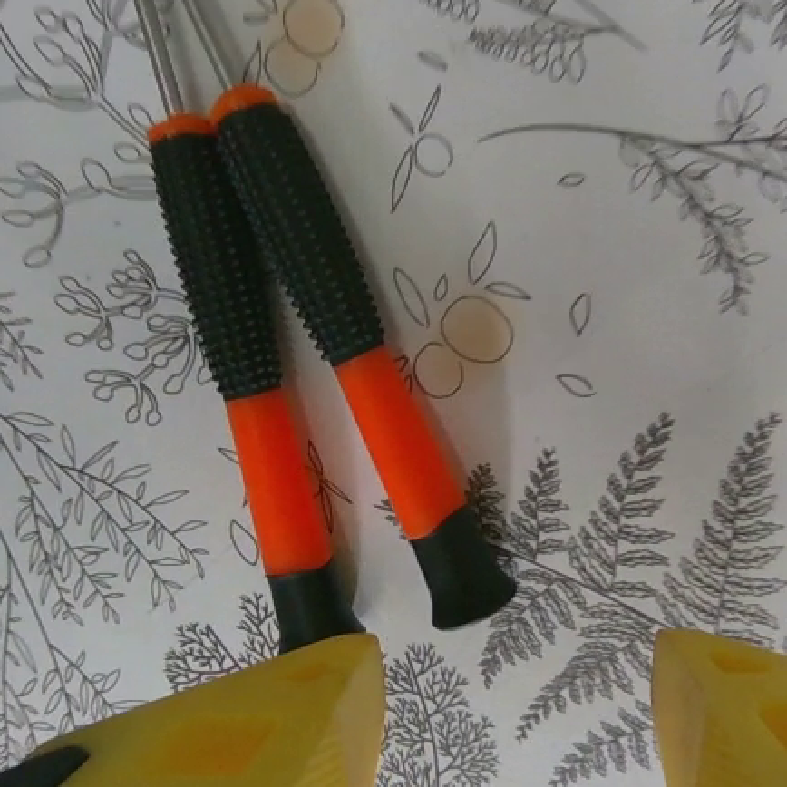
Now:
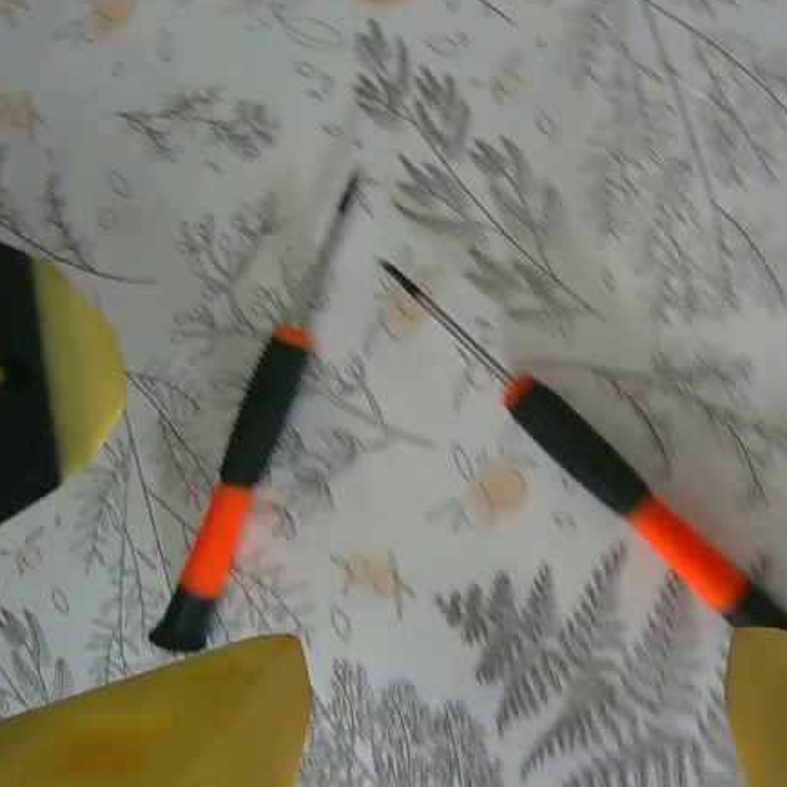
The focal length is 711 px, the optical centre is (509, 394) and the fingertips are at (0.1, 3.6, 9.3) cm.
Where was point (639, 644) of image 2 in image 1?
[688, 557]
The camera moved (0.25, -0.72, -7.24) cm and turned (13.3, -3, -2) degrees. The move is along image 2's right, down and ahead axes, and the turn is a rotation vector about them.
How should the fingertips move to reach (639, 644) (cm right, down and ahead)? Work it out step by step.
In image 1: (688, 557)
Lens distortion: small
Without the rotation = (688, 557) rotated by (-13.3, 3, 2) degrees = (737, 756)
Disparity in y = 756 - 644 = 112 px
Pixels from centre = 756 - 394 = 362 px
Depth = (focal length * move down - pixels from centre * move ahead) / disparity = (711 * (-0.72) - 362 * (-7.24)) / 112 = (-511.92 - (-2620.88)) / 112 = 2108.96 / 112 = 18.8 cm
Right of the camera = (x - centre x) * depth / focal length = (639 - 509) * 18.8 / 711 = 3.4 cm
Down from the camera = (y - centre y) * depth / focal length = (644 - 394) * 18.8 / 711 = 6.6 cm
Offset = (right, down, depth) - fingertips = (3.4, 6.6, 18.8) - (0.1, 3.6, 9.3) = (3.3, 3.0, 9.5) cm
Between the fingers? no
